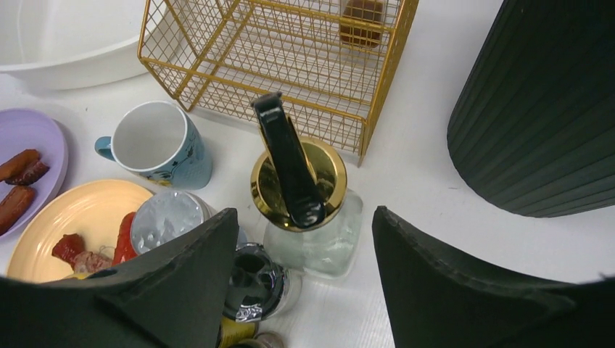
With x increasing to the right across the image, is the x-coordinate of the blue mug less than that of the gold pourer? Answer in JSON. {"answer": "yes"}
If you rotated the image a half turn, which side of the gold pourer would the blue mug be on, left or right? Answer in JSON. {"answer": "right"}
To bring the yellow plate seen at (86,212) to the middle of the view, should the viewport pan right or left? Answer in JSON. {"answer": "left"}
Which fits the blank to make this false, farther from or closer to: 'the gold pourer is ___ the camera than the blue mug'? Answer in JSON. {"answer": "farther from"}
